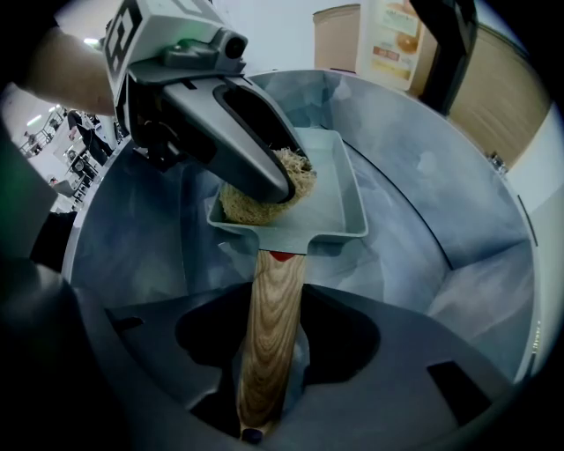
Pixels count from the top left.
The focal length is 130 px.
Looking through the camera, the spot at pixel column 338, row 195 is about 0.175 m away.
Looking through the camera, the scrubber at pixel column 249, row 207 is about 0.116 m away.
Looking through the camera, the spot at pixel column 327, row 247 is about 0.145 m away.
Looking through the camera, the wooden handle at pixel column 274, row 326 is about 0.078 m away.
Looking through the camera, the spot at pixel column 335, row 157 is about 0.202 m away.
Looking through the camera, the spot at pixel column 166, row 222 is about 0.141 m away.
